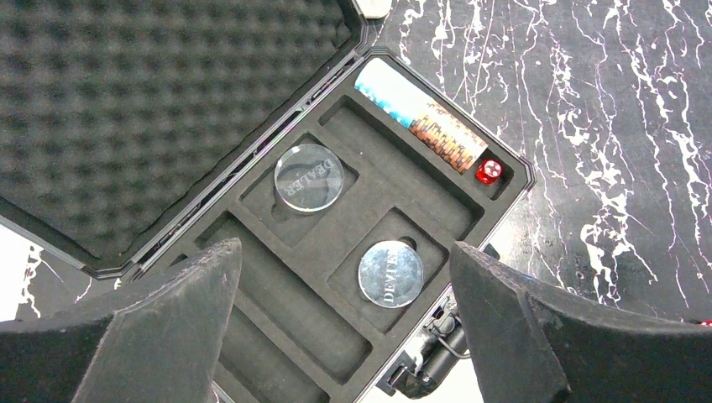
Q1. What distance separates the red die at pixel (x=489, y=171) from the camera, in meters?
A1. 0.346 m

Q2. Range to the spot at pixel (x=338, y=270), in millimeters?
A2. 314 mm

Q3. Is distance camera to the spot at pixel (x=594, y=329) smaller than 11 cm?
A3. yes

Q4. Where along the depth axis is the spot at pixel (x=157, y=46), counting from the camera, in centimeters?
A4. 27.7 cm

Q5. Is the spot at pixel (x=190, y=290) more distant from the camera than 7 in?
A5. no

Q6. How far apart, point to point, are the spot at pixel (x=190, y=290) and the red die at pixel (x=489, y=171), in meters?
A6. 0.308 m

